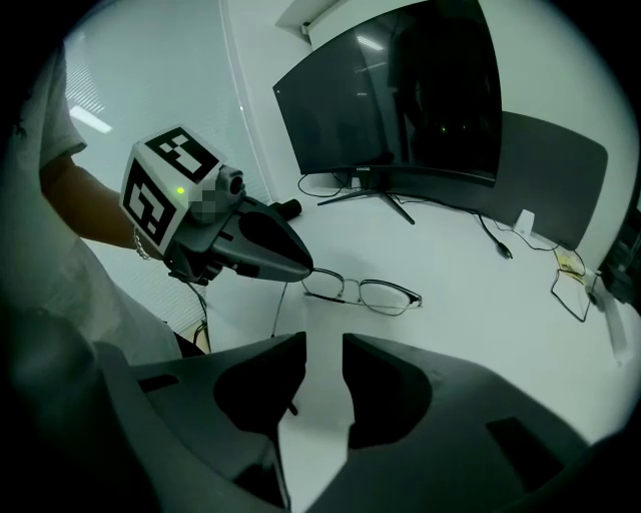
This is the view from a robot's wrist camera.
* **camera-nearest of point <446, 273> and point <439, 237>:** Point <446, 273>
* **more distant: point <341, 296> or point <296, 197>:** Point <296, 197>
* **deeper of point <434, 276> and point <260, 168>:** Point <260, 168>
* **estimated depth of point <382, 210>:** 0.39 meters
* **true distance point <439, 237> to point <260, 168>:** 0.80 meters
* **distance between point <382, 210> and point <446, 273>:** 0.25 meters
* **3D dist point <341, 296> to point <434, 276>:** 0.14 meters
